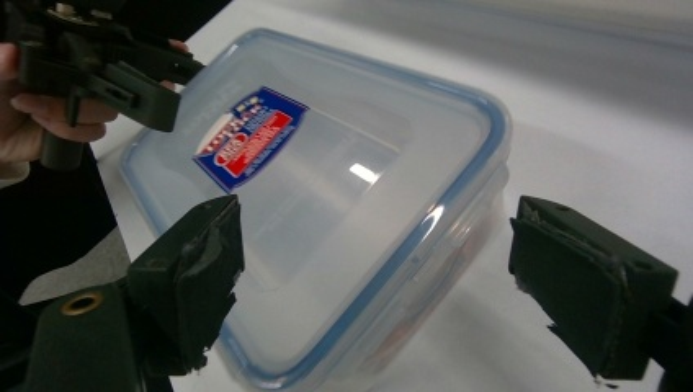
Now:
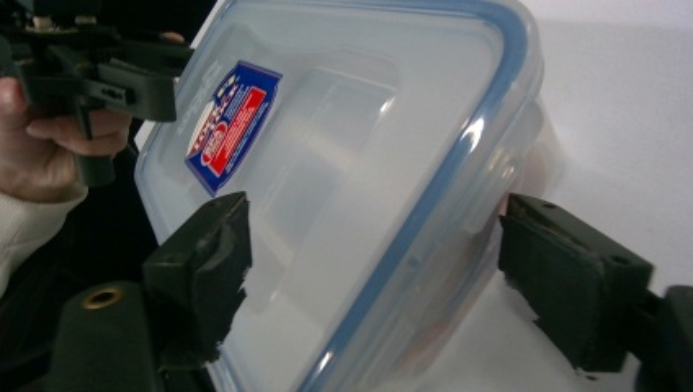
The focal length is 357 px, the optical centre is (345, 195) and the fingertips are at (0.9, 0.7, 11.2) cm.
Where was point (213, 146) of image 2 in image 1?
[230, 151]
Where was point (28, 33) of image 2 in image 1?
[49, 15]
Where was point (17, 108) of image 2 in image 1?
[5, 74]
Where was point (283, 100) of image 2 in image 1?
[307, 128]
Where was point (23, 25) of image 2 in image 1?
[44, 6]
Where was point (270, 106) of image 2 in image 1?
[296, 130]
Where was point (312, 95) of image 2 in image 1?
[334, 131]
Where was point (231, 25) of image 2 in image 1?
[252, 54]
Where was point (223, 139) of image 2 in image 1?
[242, 147]
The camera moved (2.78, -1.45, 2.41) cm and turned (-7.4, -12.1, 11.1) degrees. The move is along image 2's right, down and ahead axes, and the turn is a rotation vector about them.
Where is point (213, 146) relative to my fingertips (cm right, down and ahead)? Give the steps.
In image 1: (230, 151)
Lens distortion: small
Corrected for the turn = (230, 151) rotated by (7.4, 12.1, -11.1) degrees = (297, 122)
Shift in x = 297 - 213 = 84 px
Pixels from centre = 297 - 345 = -48 px
Depth = (focal length * move right - pixels from centre * move ahead) / shift = (357 * 2.78 - (-48) * 2.41) / 84 = (992.46 - (-115.68)) / 84 = 1108.14 / 84 = 13.2 cm
Right of the camera = (x - centre x) * depth / focal length = (213 - 345) * 13.2 / 357 = -4.9 cm
Down from the camera = (y - centre y) * depth / focal length = (146 - 195) * 13.2 / 357 = -1.8 cm
Offset = (right, down, depth) - fingertips = (-4.9, -1.8, 13.2) - (0.9, 0.7, 11.2) = (-5.8, -2.5, 2.0) cm
Is that point where the fingertips would close? no
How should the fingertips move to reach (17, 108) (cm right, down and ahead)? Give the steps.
In image 1: (5, 74)
Lens distortion: small
Corrected for the turn = (5, 74) rotated by (7.4, 12.1, -11.1) degrees = (99, 99)
Shift in x = 99 - 17 = 82 px
Pixels from centre = 99 - 345 = -246 px
Depth = (focal length * move right - pixels from centre * move ahead) / shift = (357 * 2.78 - (-246) * 2.41) / 82 = (992.46 - (-592.86)) / 82 = 1585.32 / 82 = 19.3 cm
Right of the camera: about -18.0 cm
Down from the camera: about -4.8 cm
Offset = (right, down, depth) - fingertips = (-18.0, -4.8, 19.3) - (0.9, 0.7, 11.2) = (-18.9, -5.5, 8.1) cm
Is that point where the fingertips would close? no
